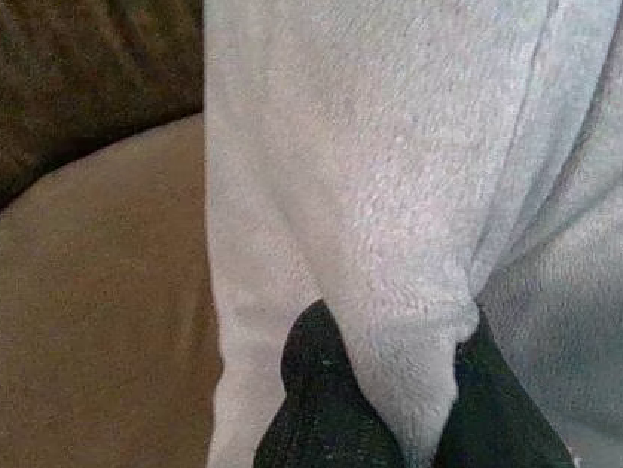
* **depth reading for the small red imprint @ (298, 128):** no small red imprint in this image
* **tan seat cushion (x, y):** (54, 367)
